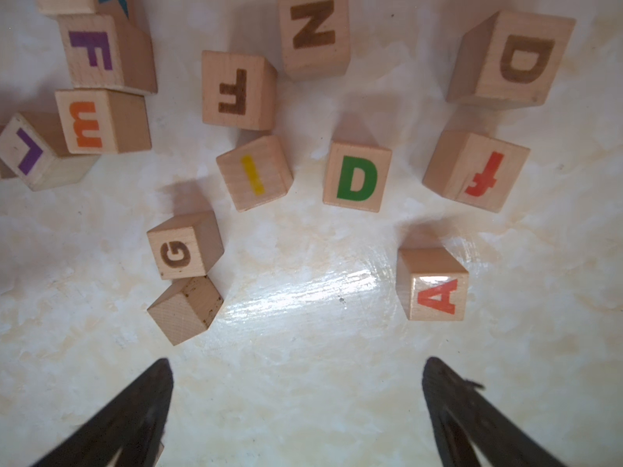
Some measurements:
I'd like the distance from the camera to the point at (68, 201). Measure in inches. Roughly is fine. 7 inches.
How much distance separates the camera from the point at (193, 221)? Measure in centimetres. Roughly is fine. 15 centimetres.
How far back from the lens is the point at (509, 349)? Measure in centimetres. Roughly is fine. 19 centimetres.
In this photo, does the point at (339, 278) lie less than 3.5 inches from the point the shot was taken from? No.
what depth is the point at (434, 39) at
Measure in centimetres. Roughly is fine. 14 centimetres.
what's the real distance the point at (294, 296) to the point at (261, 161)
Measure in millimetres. 96 millimetres.
